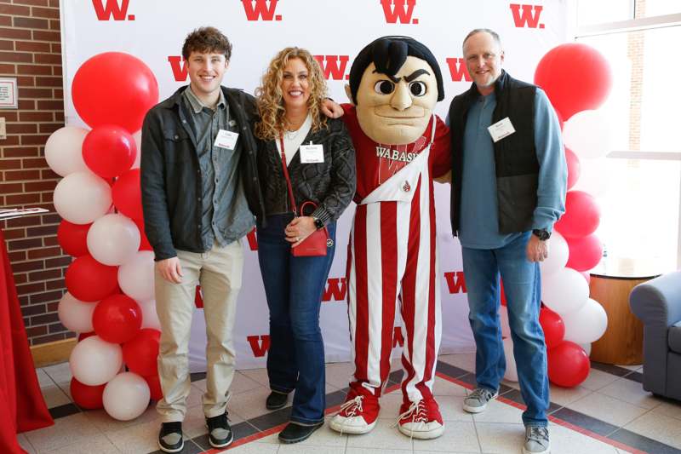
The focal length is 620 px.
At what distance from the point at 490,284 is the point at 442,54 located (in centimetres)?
144

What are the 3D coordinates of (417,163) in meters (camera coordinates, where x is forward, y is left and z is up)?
(2.57, -0.32, 0.26)

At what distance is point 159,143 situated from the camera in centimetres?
231

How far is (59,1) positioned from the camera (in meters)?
3.17

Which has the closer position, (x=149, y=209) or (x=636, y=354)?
(x=149, y=209)

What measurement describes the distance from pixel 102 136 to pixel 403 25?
70.2 inches

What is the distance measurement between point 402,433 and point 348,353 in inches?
39.8

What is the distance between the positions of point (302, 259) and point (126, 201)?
0.81m

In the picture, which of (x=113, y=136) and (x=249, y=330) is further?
(x=249, y=330)

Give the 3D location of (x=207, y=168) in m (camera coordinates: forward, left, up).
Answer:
(2.36, 0.51, 0.22)

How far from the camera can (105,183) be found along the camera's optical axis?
2.72 metres

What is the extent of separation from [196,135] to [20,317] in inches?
43.8

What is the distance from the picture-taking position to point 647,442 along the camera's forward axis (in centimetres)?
261

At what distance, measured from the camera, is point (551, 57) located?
2998 millimetres

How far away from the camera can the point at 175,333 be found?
8.02 feet

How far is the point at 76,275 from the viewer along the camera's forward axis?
2.72m

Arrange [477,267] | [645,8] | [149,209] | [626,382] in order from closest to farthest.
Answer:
[149,209] < [477,267] < [626,382] < [645,8]

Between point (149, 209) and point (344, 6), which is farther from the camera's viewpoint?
point (344, 6)

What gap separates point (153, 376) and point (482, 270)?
1.59m

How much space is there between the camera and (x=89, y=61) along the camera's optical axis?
2.61 m

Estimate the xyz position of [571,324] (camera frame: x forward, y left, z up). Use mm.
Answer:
(3162, -1179, -495)

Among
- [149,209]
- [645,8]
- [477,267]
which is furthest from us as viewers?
[645,8]

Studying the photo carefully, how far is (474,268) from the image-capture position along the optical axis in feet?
9.05
